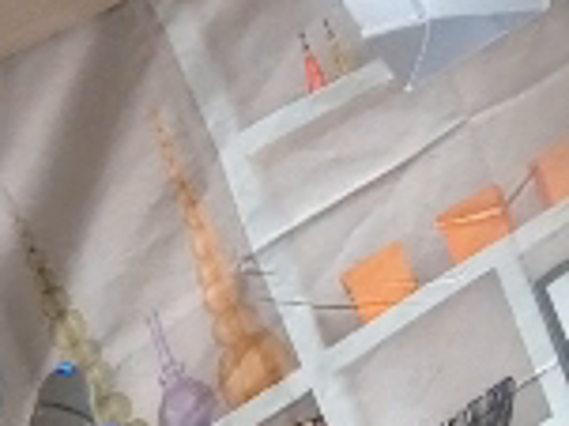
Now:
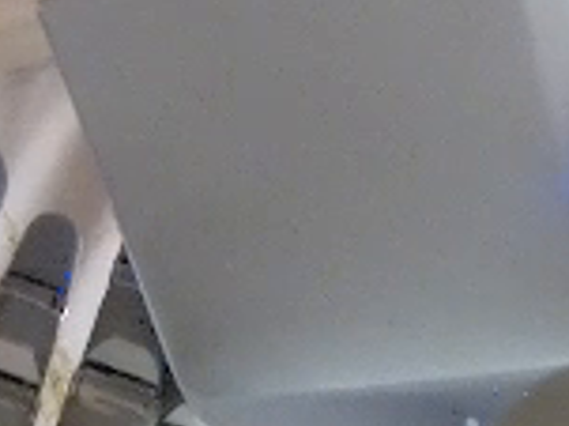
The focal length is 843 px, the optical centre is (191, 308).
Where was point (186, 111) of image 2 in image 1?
out of view
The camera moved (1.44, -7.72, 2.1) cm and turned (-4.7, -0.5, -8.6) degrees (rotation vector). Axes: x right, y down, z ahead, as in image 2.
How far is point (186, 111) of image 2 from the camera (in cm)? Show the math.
In image 1: out of view, so can't triangulate
Estimated depth ≈ 13.3 cm
